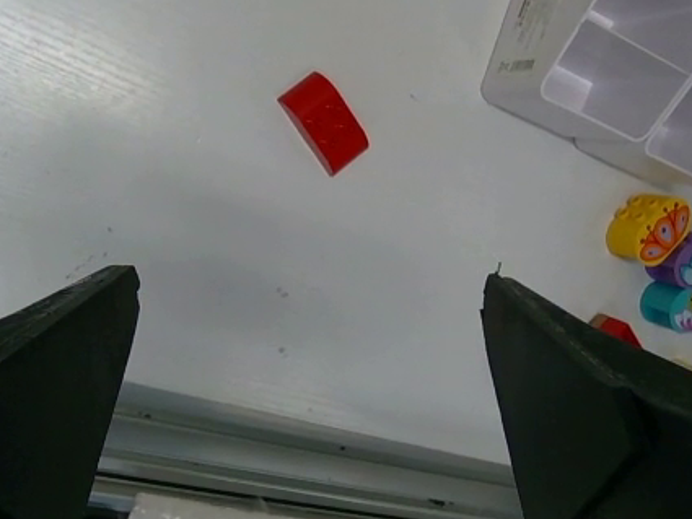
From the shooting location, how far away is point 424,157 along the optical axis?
1.473ft

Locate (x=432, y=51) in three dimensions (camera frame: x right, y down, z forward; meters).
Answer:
(0.060, -0.144, 0.435)

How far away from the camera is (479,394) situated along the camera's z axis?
0.511m

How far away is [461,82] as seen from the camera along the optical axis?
0.448m

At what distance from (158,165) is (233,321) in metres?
0.113

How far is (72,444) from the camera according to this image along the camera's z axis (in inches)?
4.55

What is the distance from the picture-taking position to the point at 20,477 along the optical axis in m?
0.097

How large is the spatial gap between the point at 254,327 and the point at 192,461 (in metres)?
0.104

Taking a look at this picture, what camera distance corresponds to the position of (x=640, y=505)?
76 millimetres

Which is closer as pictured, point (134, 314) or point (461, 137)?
point (134, 314)

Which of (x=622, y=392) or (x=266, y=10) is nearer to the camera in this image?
(x=622, y=392)

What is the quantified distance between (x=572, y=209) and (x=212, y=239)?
285 mm

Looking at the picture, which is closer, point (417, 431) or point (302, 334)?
point (302, 334)

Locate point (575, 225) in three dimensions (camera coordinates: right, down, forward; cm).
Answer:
(18.3, -2.8, 51.3)

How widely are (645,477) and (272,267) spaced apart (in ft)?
1.181

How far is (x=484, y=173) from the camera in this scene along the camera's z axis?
0.470 metres

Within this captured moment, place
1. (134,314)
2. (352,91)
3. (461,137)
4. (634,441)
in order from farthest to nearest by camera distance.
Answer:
(461,137) → (352,91) → (134,314) → (634,441)

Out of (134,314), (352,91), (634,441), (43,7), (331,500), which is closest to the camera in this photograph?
(634,441)

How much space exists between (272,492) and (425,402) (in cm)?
13.0

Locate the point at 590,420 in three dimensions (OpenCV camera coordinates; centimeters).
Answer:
(3.3, 2.2, 8.9)

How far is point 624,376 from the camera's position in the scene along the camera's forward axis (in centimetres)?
8.6

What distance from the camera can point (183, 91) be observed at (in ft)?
1.242

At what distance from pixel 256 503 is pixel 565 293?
28.8cm
